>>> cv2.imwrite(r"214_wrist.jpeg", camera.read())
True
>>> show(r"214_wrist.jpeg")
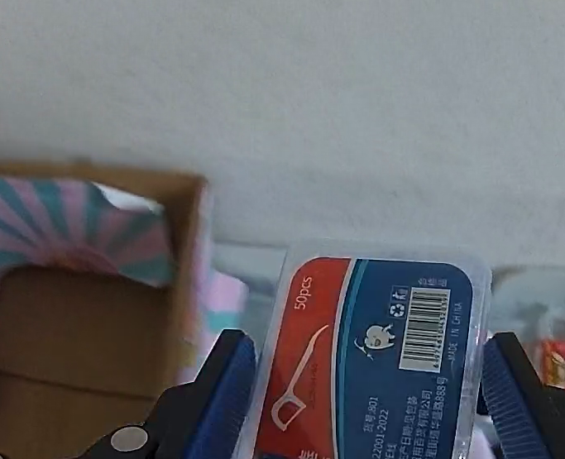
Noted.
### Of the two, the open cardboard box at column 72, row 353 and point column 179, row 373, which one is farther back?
open cardboard box at column 72, row 353

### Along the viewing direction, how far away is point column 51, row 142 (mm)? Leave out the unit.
262

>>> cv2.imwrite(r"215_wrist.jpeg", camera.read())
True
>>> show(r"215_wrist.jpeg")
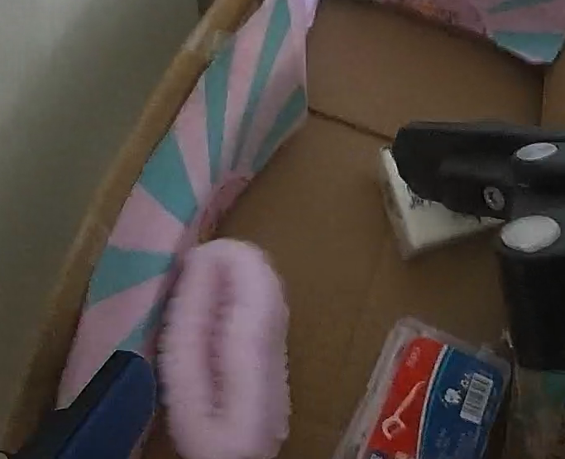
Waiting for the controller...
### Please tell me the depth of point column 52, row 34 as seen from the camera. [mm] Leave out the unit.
150

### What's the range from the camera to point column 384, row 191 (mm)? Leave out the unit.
226

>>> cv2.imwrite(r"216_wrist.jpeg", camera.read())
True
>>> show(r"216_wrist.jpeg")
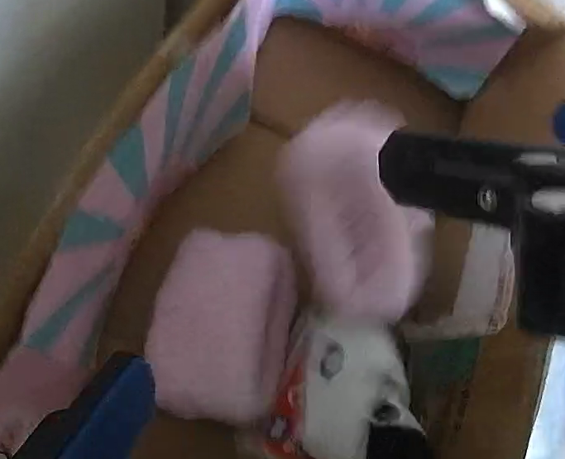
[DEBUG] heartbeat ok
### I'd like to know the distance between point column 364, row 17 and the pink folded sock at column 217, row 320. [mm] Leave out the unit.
187

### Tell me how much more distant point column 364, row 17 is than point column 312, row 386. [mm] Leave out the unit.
72

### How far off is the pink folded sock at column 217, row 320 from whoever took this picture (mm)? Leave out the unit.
209

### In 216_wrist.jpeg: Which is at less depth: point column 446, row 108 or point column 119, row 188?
point column 119, row 188

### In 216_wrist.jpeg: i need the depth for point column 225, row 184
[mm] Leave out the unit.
265

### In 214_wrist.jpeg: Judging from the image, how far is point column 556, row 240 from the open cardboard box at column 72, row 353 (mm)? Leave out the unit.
315

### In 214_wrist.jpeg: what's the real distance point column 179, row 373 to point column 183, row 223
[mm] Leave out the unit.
101

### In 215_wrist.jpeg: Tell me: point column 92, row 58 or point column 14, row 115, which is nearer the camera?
point column 14, row 115

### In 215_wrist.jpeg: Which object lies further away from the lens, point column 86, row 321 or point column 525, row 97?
point column 525, row 97

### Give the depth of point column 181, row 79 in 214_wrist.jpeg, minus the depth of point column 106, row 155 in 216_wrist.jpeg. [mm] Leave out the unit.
65

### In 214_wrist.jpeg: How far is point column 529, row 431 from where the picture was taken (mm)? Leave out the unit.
77

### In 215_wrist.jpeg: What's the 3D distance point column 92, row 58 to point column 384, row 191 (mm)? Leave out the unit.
137

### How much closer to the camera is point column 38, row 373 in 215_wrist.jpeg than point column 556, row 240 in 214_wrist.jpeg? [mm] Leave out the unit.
181

